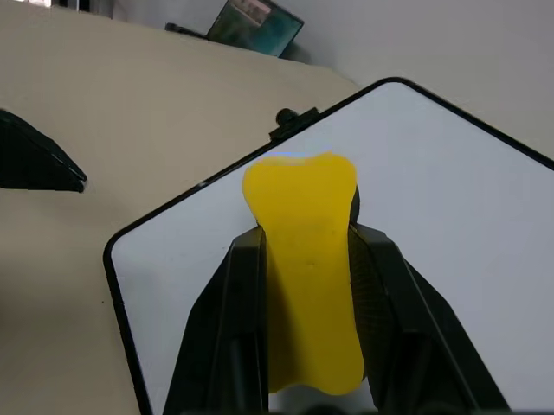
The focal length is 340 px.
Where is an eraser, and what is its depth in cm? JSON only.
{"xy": [305, 259], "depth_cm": 9.4}
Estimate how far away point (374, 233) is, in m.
0.089
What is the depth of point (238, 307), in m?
0.066
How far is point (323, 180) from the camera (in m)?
0.103
